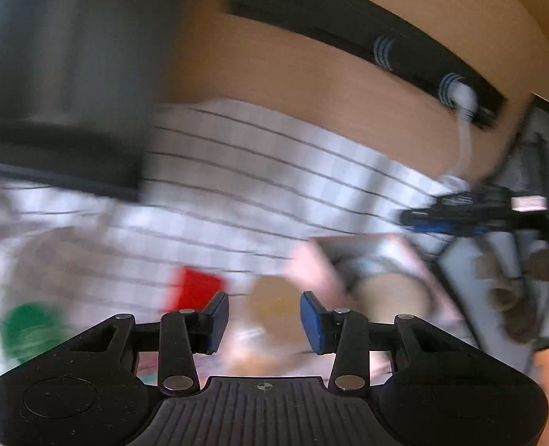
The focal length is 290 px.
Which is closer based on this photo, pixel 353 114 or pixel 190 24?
pixel 190 24

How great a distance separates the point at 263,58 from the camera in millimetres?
354

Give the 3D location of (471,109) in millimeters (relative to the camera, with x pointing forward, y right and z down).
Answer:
(333, 296, -171)

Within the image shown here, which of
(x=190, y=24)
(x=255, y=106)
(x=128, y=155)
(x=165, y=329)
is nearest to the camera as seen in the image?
(x=165, y=329)

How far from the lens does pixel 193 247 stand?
386 mm

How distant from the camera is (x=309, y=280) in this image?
1.233 feet

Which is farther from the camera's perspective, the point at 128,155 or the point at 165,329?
the point at 128,155

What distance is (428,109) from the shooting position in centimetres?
40.7

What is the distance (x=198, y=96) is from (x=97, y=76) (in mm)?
175

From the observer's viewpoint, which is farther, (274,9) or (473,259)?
(473,259)

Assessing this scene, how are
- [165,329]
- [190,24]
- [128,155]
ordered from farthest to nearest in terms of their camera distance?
[190,24], [128,155], [165,329]

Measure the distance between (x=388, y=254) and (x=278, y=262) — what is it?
21.7 cm

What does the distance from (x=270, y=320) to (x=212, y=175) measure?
24.1cm

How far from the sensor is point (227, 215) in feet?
1.300

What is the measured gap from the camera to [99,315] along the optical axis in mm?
260

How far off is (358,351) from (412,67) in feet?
1.392

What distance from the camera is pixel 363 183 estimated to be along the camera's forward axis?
17.90 inches

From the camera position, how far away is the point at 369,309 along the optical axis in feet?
1.070

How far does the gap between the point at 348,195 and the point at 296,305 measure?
270 mm

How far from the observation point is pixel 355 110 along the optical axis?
1.344 feet

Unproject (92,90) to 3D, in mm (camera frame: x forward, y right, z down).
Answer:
(223, -179, -134)

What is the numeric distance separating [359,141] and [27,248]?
0.492 meters

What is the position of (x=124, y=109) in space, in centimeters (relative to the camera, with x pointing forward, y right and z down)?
(24.2, -14.6, -11.2)
